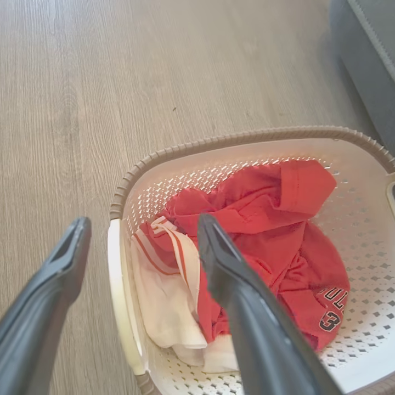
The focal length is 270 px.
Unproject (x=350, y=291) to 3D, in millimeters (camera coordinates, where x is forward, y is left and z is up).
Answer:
(357, -182, -113)

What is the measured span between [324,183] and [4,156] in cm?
43.1

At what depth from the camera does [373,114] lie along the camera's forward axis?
0.443 meters

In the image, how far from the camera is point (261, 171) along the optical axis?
31.9 cm

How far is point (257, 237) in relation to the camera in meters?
0.326

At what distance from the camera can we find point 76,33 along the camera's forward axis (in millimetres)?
455

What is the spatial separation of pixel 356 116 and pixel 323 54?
0.146 m

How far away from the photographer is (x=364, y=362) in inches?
10.27

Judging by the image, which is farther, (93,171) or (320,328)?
(93,171)

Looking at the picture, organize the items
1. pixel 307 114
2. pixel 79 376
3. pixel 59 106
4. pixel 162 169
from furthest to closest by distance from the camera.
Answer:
pixel 307 114
pixel 59 106
pixel 79 376
pixel 162 169

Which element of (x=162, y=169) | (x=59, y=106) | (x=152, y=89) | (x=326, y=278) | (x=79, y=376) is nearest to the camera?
(x=162, y=169)

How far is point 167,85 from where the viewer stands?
46.4 cm

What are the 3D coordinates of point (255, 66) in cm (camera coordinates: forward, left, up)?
(52.1, -10.8, 24.9)

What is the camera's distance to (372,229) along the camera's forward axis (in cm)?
32.9

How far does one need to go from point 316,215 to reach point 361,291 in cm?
9.8

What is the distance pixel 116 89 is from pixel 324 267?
407mm

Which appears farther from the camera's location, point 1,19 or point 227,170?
point 1,19

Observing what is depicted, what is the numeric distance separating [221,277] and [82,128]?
0.395m

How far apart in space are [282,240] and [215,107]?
0.259 metres

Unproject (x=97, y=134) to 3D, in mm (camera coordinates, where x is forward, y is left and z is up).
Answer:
(406, 160, 101)

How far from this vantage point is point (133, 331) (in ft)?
0.624

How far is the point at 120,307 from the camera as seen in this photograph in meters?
0.187

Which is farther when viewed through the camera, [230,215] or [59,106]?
[59,106]
